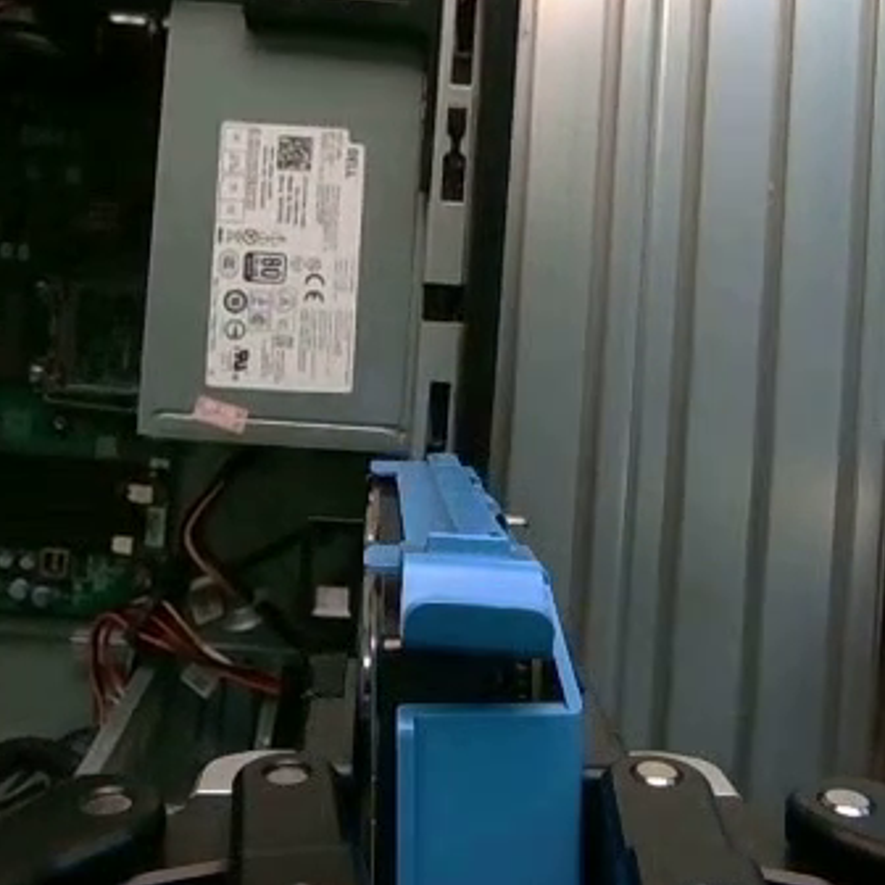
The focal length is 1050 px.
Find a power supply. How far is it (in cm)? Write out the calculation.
Location: (293, 248)
Endpoints: (290, 443), (320, 46)
Apparent size = √((320 - 290)² + (443 - 46)²) = 398 px
Actual size ≈ 11.6 cm
Distance = focal length · actual size / apparent size = 1050 · 11.6 / 398 = 30.6 cm
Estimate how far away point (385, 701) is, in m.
0.120
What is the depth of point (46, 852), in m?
0.096
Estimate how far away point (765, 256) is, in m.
0.475
